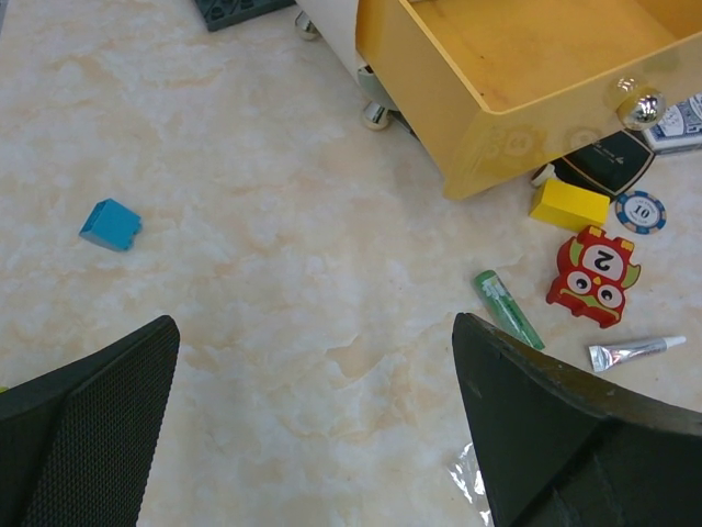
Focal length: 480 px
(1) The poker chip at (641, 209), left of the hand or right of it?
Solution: The poker chip at (641, 209)? right.
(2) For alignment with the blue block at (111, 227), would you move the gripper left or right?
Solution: Hmm, left.
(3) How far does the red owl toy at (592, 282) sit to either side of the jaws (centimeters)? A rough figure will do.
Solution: 21 cm right or so.
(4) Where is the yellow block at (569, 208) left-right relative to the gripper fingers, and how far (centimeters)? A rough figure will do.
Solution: 20 cm right, more or less.
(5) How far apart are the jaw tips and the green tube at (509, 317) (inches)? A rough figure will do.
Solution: Distance is 9 in.
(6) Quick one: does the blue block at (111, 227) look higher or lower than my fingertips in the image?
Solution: In the image, the blue block at (111, 227) appears higher than the fingertips.
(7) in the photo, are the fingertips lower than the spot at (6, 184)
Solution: Yes.
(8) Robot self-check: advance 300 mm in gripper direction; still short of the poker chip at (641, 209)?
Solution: No
